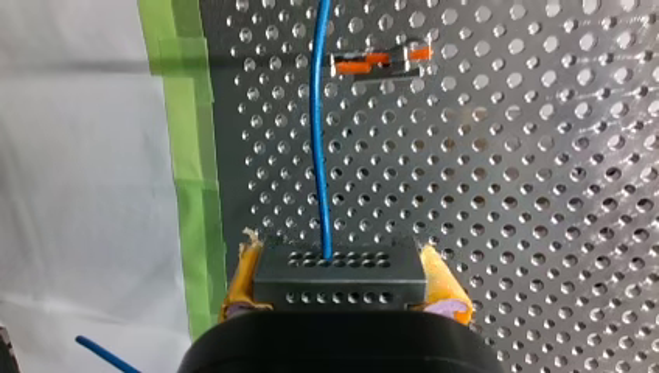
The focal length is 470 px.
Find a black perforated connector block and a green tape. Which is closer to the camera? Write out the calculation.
Black perforated connector block: at (372, 278), depth ≈ 10.9 cm
Green tape: at (177, 50), depth ≈ 35.1 cm
Comparison: 10.9 < 35.1
Closer to the camera: black perforated connector block
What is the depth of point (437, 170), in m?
0.325
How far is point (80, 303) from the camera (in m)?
0.481
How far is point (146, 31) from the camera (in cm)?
35.4
